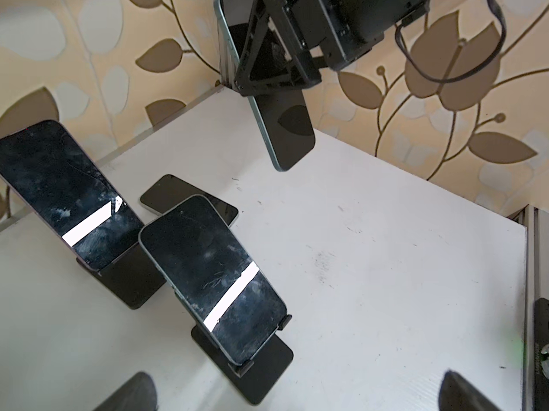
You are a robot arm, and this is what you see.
Operator: If you guide a person sharing the camera's view toward the taller phone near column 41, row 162 by clock directions, with 12 straight ahead, is it closer to 3 o'clock or 9 o'clock? Format: JSON
Robot: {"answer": "9 o'clock"}
Operator: Should the gripper head right in the camera's view if it wants to get sideways closer to the taller phone? Format: JSON
Robot: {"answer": "no"}
